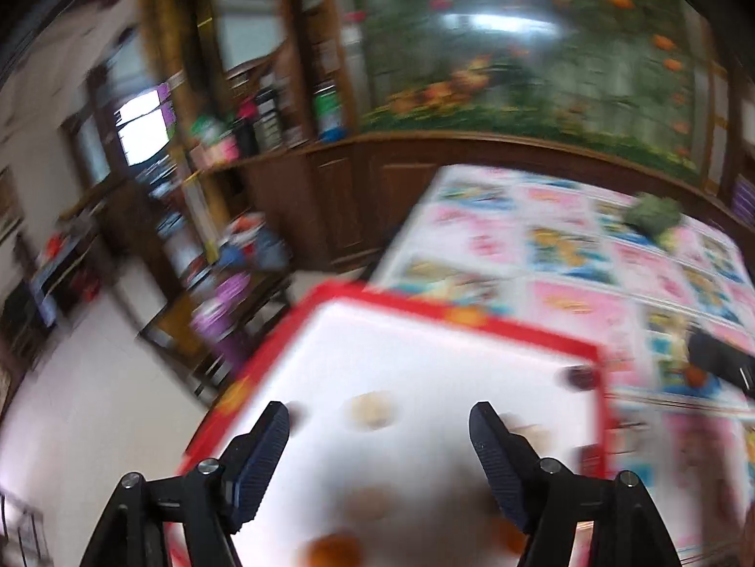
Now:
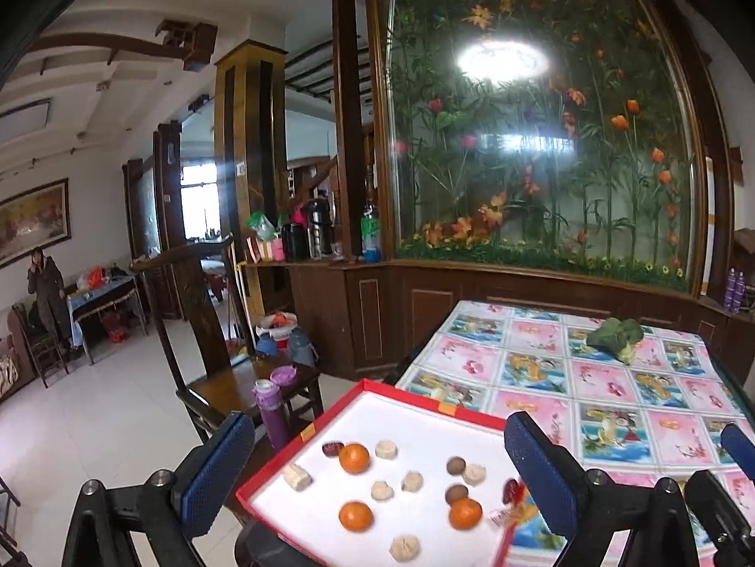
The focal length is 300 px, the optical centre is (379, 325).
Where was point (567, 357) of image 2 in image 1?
[602, 235]
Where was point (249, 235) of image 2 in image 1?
[195, 145]
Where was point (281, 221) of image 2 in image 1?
[228, 118]
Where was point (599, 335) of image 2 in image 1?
[637, 212]
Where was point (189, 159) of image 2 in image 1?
[124, 95]
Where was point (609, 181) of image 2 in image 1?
[609, 56]
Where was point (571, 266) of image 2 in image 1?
[567, 137]
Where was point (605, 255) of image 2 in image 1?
[605, 130]
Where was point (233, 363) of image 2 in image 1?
[189, 286]
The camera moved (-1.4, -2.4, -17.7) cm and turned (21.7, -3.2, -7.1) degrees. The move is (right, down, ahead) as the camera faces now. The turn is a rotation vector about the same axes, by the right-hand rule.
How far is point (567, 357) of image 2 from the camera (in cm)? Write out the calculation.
In image 1: (602, 235)
Lens distortion: too large to triangulate
Depth by eye ≈ 54.6 cm
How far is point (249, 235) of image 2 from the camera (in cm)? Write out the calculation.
In image 1: (195, 145)
Lens distortion: too large to triangulate
Depth by eye ≈ 190.4 cm
